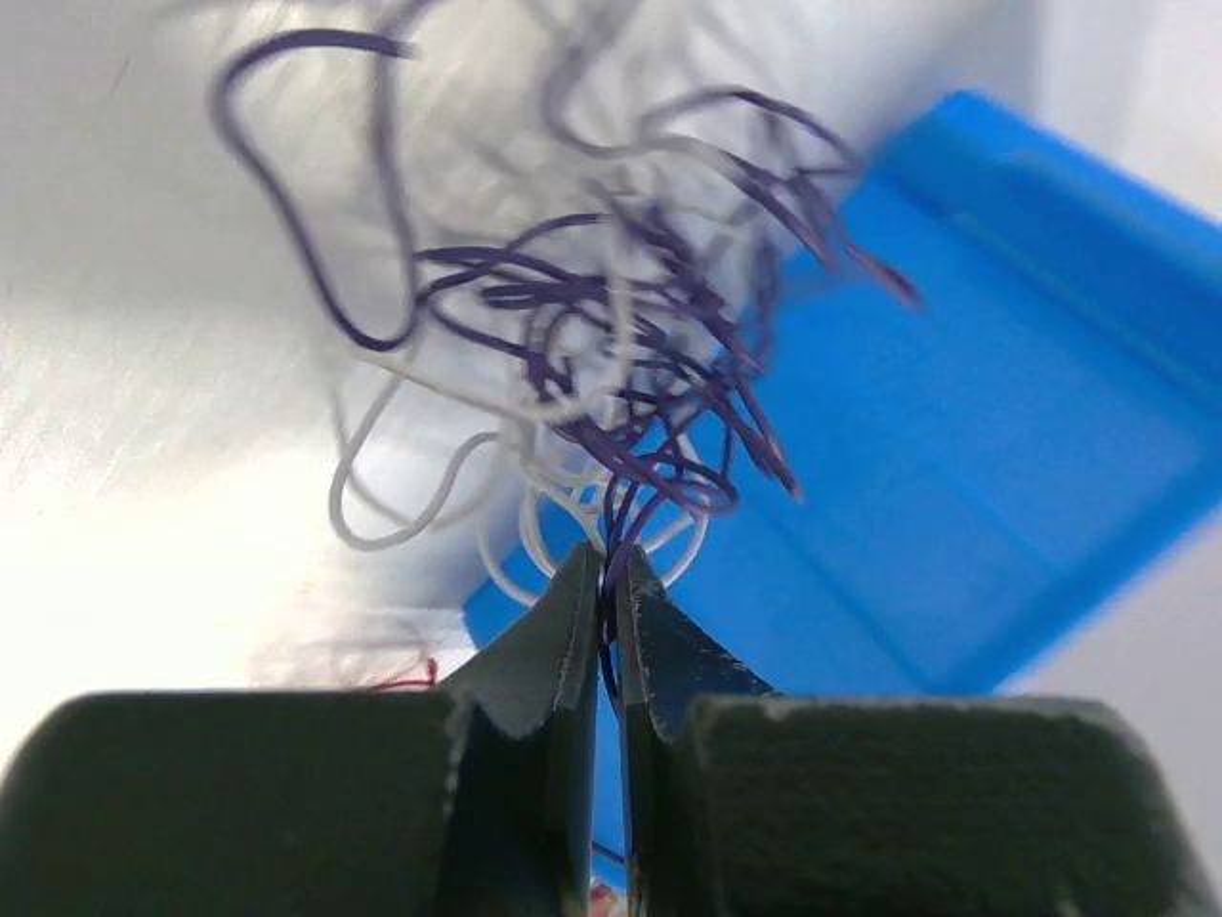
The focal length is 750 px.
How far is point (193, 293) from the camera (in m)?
0.110
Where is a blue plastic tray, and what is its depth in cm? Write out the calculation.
Position in the image: (1003, 447)
Edge pixels: (779, 337), (1163, 547)
Span in pixels = √((1163 − 779)² + (547 − 337)²) = 438 px
Actual span ≈ 9.7 cm
Distance from the camera = focal length × actual span / span in pixels = 750 × 9.7 / 438 = 16.6 cm
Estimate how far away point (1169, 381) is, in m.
0.150
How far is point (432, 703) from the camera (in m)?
0.033
